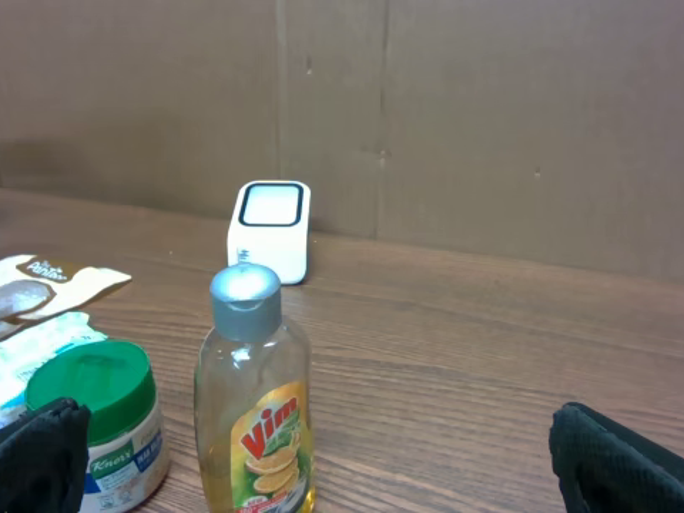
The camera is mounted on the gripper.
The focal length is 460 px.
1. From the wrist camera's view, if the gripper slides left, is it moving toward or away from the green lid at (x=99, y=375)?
toward
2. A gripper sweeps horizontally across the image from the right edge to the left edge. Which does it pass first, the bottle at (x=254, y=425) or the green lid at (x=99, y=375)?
the bottle
